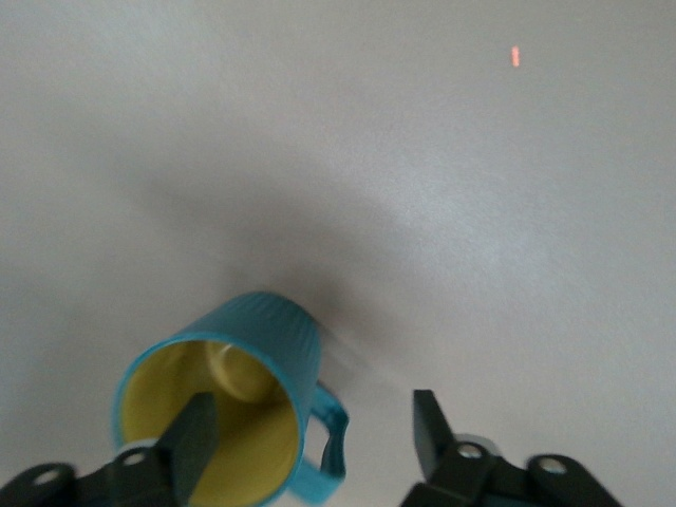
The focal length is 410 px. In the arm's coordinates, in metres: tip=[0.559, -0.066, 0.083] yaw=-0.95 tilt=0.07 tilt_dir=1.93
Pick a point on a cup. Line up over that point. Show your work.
Cup: at (264, 330)
Spot straight below the gripper: (331, 338)
Offset right in the image ≈ -0.025 m
Offset up in the image ≈ 0.023 m
Image right, in the arm's axes = (cos(yaw), sin(yaw)) = (cos(-0.95), sin(-0.95)) = (0.582, -0.813)
Image up, in the arm's axes = (-sin(yaw), cos(yaw)) = (0.813, 0.582)
Move = offset right · image right + offset up · image up = -0.025 · (0.582, -0.813) + 0.023 · (0.813, 0.582) = (0.004, 0.034) m
Target = tip + move = (0.559, -0.066) + (0.004, 0.034) = (0.563, -0.032) m
Length of the move = √(0.004² + 0.034²) = 0.034 m
Lined up to begin with (within 0.02 m)? 0.034 ≥ 0.02, so no
